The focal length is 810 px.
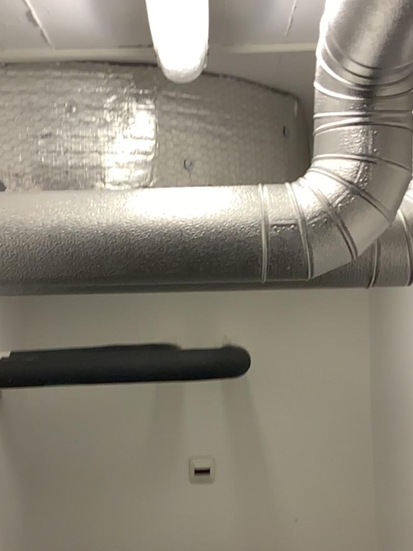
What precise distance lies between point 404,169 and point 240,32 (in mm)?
751

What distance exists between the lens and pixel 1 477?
7.91 feet

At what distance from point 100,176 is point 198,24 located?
0.47 meters

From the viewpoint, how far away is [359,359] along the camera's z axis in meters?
2.80

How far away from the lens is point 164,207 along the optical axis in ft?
3.90

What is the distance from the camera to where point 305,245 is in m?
1.17

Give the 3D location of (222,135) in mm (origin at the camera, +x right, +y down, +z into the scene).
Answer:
(41, -368, 2144)

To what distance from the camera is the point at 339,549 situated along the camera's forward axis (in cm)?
275

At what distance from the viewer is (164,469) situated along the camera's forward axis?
9.00 ft

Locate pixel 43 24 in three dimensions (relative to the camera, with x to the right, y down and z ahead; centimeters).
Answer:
(-34, -52, 172)

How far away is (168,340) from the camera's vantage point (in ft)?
9.11

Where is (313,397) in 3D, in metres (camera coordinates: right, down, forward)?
(0.37, 0.42, 2.78)

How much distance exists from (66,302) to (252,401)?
725 mm

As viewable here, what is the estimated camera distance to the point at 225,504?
274 centimetres

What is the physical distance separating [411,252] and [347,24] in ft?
1.51

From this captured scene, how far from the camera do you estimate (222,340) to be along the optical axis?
2.79 m

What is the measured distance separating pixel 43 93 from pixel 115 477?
53.7 inches
